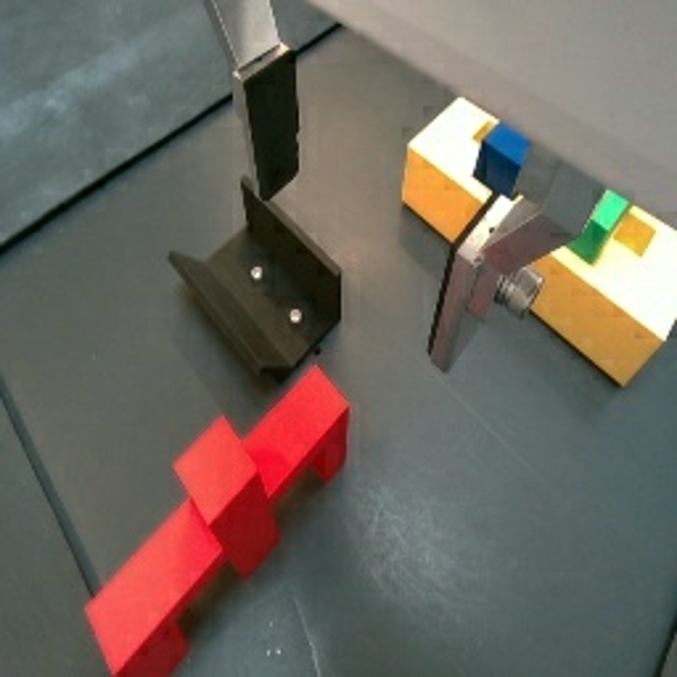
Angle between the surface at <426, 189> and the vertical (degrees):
0
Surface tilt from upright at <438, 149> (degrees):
89
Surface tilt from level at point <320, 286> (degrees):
89
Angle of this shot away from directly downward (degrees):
34
